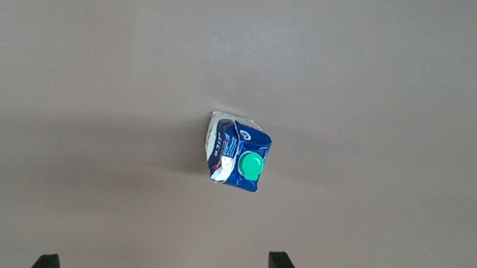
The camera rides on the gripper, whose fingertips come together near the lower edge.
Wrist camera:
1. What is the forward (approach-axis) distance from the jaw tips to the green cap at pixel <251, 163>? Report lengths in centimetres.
28.2 cm
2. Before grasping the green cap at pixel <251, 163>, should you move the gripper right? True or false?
true
